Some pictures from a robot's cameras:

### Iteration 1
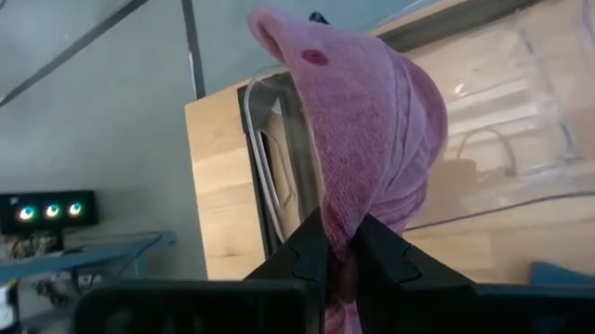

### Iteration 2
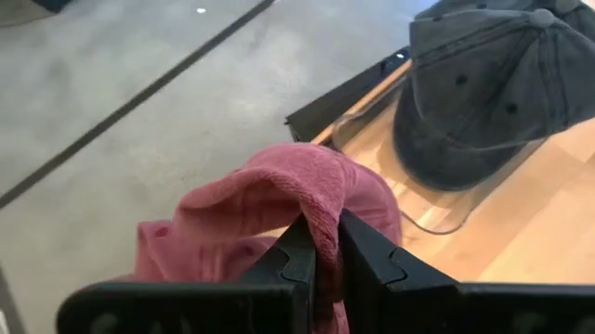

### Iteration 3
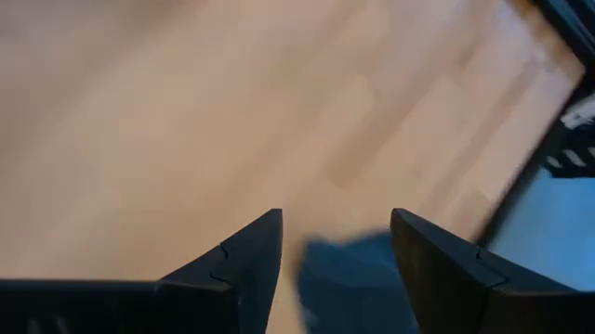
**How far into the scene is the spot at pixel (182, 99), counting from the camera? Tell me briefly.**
I'd say 0.336 metres.

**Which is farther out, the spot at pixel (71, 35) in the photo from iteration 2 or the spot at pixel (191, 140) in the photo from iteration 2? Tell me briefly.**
The spot at pixel (71, 35) in the photo from iteration 2, I'd say.

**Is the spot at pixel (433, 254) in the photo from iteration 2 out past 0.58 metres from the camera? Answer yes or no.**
no

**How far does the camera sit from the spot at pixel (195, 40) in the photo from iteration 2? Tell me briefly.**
I'd say 1.792 metres.

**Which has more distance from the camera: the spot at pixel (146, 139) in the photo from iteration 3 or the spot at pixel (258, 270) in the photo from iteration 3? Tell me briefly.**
The spot at pixel (146, 139) in the photo from iteration 3.

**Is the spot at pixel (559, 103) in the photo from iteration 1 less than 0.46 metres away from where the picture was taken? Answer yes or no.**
yes

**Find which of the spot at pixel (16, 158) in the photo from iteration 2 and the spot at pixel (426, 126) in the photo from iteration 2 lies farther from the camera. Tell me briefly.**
The spot at pixel (16, 158) in the photo from iteration 2 is further away.

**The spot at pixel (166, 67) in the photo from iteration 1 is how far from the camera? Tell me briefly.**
That's 1.681 metres.

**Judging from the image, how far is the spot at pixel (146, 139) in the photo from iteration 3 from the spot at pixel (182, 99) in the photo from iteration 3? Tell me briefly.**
It comes to 0.059 metres.

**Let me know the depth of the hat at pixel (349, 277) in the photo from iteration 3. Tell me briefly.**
It's roughly 0.324 metres from the lens.

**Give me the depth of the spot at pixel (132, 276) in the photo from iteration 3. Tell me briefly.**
Roughly 0.313 metres.

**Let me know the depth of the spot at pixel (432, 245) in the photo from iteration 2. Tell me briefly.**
0.381 metres from the camera.

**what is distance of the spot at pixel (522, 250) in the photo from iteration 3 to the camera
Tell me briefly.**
Depth: 0.437 metres.

